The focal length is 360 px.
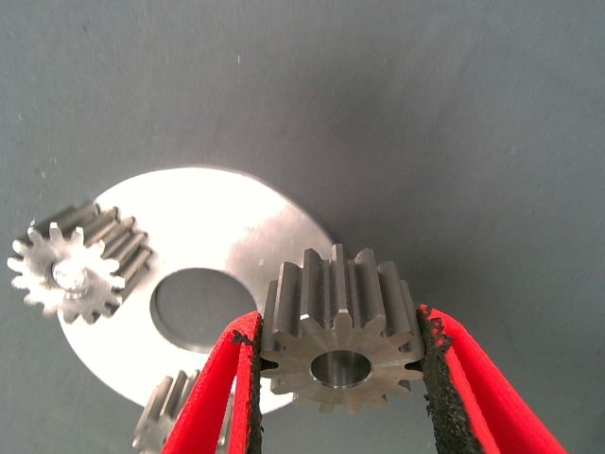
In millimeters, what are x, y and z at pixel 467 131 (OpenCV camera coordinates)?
(67, -38, 153)

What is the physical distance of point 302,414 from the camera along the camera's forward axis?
200mm

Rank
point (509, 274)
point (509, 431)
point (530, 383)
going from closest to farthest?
1. point (509, 431)
2. point (509, 274)
3. point (530, 383)

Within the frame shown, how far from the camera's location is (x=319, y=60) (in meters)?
0.14

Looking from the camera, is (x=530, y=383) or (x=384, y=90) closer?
(x=384, y=90)

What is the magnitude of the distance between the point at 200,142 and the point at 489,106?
0.12m

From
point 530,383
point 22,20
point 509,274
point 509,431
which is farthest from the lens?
point 530,383

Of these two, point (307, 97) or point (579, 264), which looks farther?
point (579, 264)

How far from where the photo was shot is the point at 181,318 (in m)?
0.18

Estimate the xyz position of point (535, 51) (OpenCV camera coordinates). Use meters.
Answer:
(0.092, -0.069, 0.145)

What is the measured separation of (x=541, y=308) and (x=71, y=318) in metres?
0.22

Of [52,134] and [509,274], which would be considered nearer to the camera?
[52,134]

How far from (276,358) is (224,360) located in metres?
0.01

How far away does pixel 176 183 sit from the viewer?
0.489ft

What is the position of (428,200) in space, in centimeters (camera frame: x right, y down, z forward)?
(5.4, -1.0, 16.2)

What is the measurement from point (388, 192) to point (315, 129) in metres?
0.04

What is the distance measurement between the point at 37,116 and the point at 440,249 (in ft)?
0.59

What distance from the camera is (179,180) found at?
14.9 centimetres

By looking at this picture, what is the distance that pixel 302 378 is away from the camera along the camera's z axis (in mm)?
92

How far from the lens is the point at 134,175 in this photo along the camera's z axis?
15.1cm

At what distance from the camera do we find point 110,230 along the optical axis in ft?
0.46

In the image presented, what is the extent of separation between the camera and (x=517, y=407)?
63mm

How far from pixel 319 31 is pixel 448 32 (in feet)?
0.17
